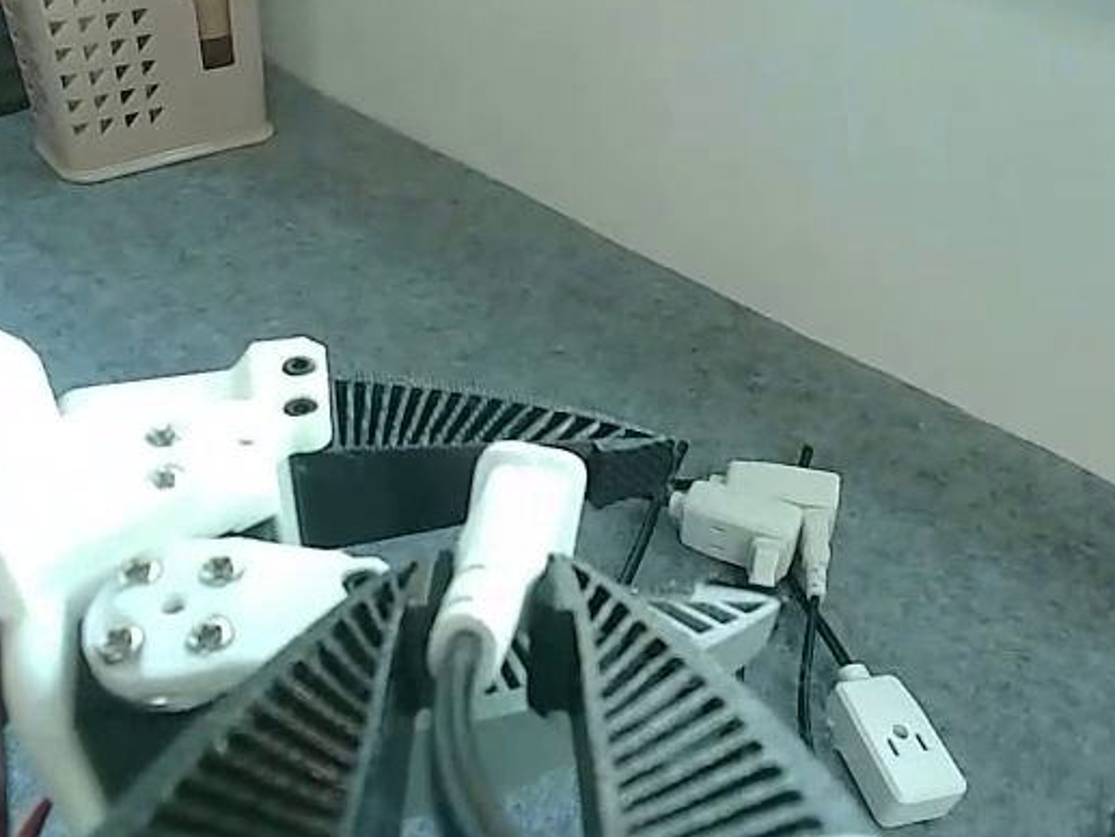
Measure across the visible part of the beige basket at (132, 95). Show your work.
Physical span ≈ 15.0 cm
Edges: (11, 32), (256, 7)
Apparent span = √((256 - 11)² + (32 - 7)²) = 246 px
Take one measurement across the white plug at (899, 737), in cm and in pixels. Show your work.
Physical span ≈ 3.3 cm
Edges: (847, 769), (929, 720)
Apparent span = √((929 - 847)² + (769 - 720)²) = 96 px
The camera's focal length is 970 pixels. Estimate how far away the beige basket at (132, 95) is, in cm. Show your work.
Depth = focal length · physical span / apparent span = 970 · 15.0 / 246 = 59.1 cm
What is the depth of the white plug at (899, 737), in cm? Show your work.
Depth = focal length · physical span / apparent span = 970 · 3.3 / 96 = 33.3 cm
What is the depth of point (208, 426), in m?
0.148
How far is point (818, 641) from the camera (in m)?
0.371
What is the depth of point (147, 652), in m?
0.123
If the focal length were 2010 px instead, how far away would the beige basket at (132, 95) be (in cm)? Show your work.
Depth = focal length · physical span / apparent span = 2010 · 15.0 / 246 = 122.6 cm
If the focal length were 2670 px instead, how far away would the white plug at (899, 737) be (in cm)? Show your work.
Depth = focal length · physical span / apparent span = 2670 · 3.3 / 96 = 91.8 cm
